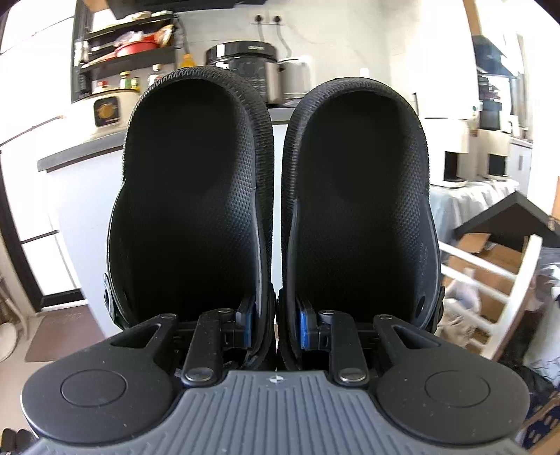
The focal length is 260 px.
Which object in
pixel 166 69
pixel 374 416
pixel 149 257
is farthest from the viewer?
pixel 166 69

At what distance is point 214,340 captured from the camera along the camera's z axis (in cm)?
7.3

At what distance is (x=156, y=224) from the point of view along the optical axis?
0.14 m

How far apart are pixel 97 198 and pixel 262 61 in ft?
2.13

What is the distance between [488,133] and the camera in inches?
34.78

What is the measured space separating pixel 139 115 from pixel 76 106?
2.152 ft

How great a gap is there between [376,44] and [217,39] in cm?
89.7

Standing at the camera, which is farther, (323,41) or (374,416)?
(323,41)

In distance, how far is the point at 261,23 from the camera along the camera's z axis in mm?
915

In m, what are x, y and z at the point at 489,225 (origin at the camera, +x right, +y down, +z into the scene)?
(0.615, -0.032, 0.567)

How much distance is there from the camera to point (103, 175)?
21.36 inches

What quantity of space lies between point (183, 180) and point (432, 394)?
0.497 feet

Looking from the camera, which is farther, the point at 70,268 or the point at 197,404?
the point at 70,268

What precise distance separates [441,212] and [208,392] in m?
0.91

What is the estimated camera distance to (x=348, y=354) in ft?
0.22

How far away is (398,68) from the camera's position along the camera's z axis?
3.711 ft

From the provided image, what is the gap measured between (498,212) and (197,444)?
0.76m

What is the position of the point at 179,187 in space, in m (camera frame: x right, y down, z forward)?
(-0.058, -0.029, 0.143)

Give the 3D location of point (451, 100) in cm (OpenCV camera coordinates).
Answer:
(82.0, -64.0, 89.3)

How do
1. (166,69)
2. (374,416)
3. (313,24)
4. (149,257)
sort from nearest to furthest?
(374,416) < (149,257) < (166,69) < (313,24)

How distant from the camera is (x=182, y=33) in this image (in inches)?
32.74

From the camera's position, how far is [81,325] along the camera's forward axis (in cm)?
97.6
